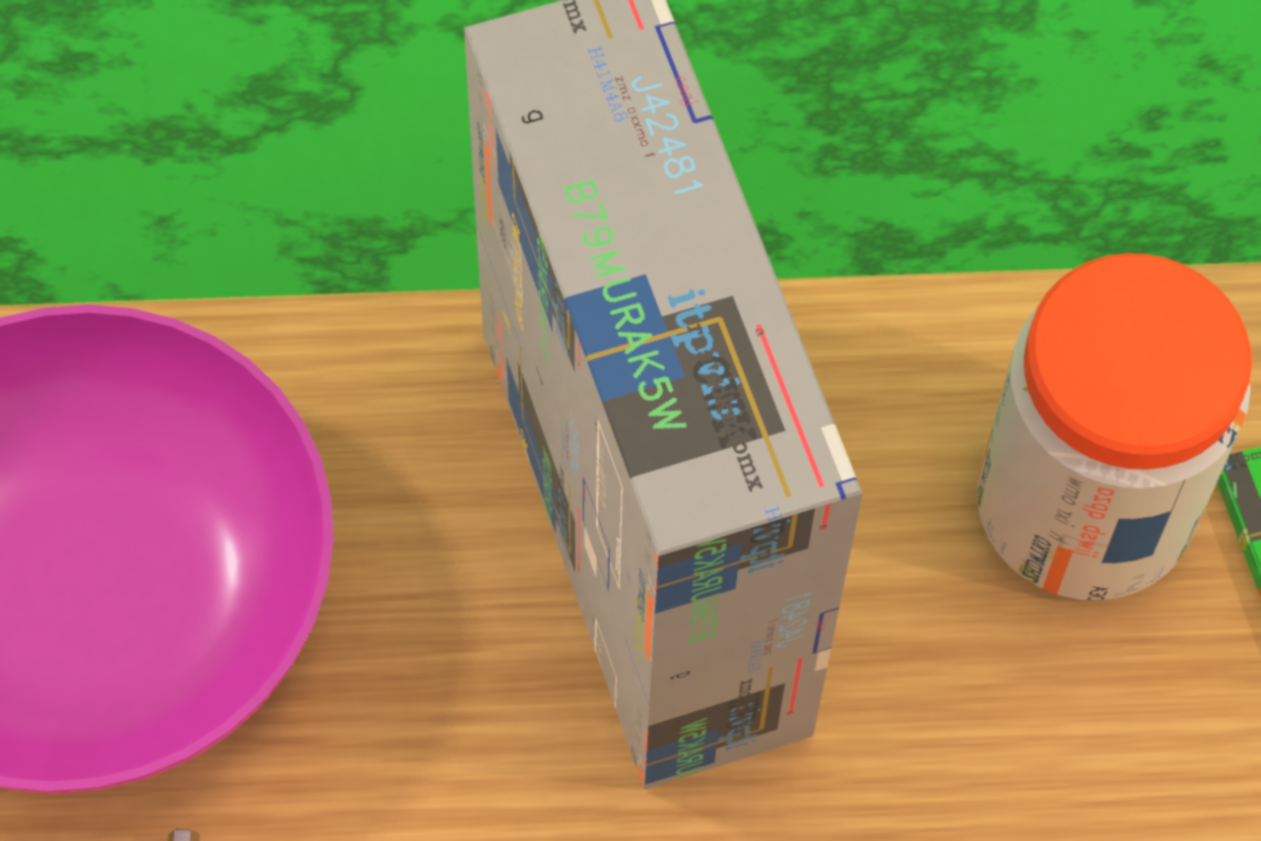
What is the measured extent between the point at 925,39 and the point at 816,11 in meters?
0.055

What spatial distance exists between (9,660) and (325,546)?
114mm

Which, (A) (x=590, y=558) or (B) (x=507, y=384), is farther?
(B) (x=507, y=384)

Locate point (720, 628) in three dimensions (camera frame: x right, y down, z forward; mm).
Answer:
(26, 59, 908)

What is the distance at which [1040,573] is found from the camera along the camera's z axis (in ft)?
3.400

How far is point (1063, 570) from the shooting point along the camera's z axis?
3.368ft

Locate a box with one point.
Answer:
(656, 383)

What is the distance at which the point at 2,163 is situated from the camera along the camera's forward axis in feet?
4.687

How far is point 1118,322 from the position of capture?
961 millimetres

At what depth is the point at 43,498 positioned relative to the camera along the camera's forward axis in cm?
105.6

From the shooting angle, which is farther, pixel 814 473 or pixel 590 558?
pixel 590 558

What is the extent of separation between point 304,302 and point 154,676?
0.474 feet

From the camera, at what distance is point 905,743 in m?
1.028

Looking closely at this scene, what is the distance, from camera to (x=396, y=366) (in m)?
1.082

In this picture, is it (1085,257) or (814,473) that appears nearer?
(814,473)

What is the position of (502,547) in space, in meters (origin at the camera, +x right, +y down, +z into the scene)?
(-0.042, 0.042, 1.055)

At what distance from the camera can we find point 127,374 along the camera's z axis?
1.056 metres

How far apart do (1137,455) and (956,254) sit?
61.2 centimetres
